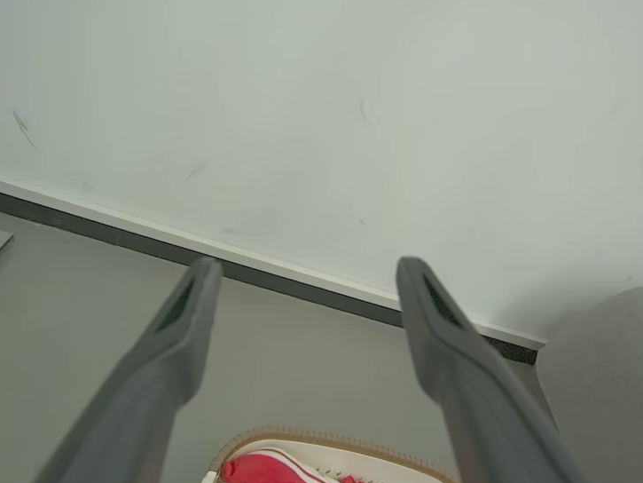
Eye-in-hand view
From the lens, the surface at x=624, y=173 is about 652 millimeters away.
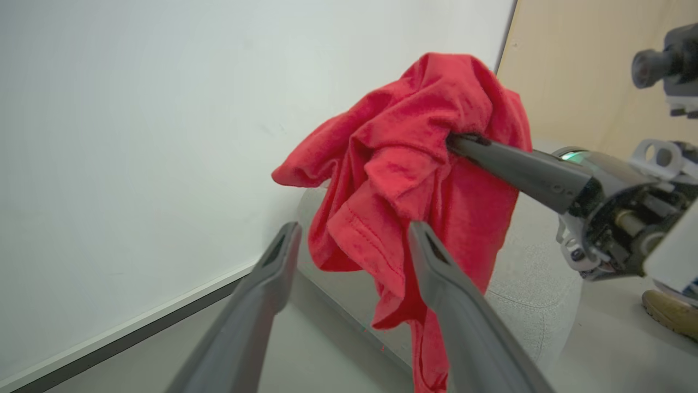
From the lens, the surface at x=194, y=275 is about 622 millimeters away.
